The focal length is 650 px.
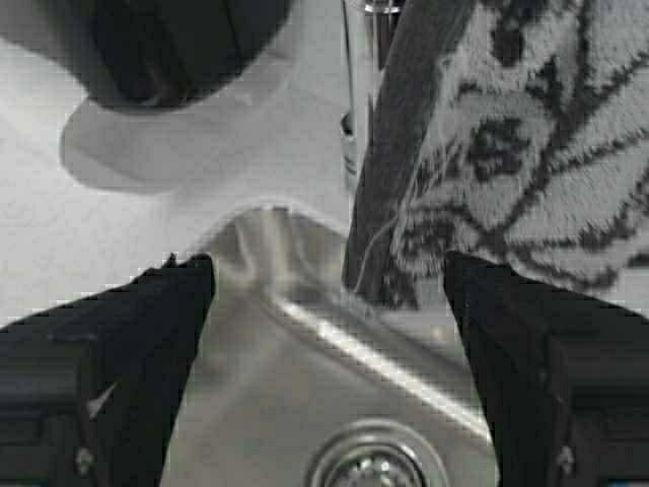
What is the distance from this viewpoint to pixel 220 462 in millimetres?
478

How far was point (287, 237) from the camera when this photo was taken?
436 mm

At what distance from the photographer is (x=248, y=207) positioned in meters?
0.454

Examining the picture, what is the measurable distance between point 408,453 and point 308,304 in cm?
12.2

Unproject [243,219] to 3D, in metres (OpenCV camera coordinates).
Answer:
(-0.076, -0.006, 0.448)

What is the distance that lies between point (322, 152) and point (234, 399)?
0.202 meters

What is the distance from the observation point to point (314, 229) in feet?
1.413

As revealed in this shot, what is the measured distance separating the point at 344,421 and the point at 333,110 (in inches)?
8.68

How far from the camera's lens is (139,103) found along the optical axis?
1.166 feet

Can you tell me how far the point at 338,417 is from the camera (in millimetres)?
465

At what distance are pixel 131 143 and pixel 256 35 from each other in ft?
0.466

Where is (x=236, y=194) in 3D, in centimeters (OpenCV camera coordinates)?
(-8.3, -2.4, 46.2)

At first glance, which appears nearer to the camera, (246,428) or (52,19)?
(52,19)

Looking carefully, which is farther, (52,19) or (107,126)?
(107,126)

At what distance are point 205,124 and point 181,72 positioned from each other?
0.133 metres

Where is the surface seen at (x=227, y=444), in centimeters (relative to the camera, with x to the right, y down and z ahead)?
(-9.4, 16.2, 48.5)

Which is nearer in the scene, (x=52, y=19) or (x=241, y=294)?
(x=52, y=19)

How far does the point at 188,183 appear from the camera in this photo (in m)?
0.474

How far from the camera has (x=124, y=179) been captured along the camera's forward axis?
47.5 cm

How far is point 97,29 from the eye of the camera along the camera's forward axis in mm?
318

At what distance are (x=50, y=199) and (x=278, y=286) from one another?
18.5cm
